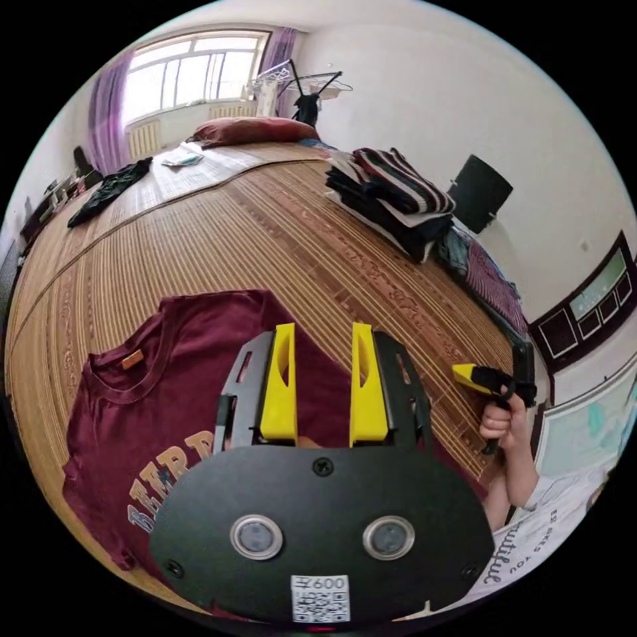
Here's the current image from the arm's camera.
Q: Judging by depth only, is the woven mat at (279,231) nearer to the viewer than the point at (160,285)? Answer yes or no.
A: No
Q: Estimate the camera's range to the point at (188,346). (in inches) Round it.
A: Approx. 10 in
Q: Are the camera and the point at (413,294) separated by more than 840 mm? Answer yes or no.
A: No
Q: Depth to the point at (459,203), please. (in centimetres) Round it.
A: Approx. 147 cm
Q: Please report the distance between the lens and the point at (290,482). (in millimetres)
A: Approx. 42 mm
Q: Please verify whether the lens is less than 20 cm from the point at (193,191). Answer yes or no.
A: No
